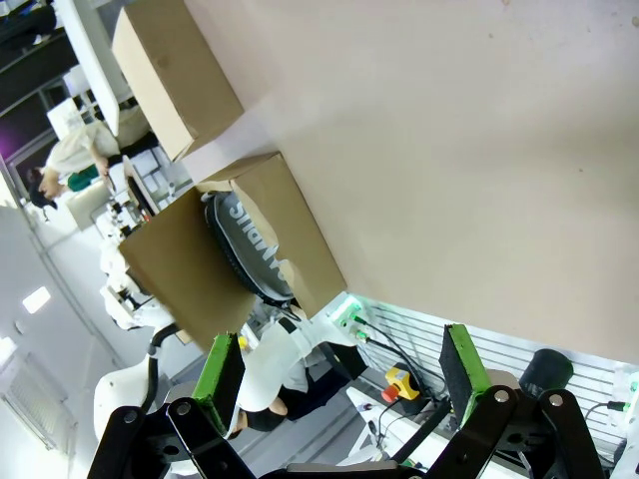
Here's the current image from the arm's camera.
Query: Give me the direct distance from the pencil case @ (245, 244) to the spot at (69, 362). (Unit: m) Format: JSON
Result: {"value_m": 4.282}
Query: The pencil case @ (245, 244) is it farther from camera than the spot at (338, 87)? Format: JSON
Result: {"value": true}
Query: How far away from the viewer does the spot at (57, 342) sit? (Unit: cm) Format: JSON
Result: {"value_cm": 346.7}
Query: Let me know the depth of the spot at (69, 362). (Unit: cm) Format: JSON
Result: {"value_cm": 345.5}
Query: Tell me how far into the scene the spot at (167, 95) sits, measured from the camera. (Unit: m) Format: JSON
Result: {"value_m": 0.432}
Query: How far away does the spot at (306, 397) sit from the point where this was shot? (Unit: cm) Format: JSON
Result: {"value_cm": 290.8}
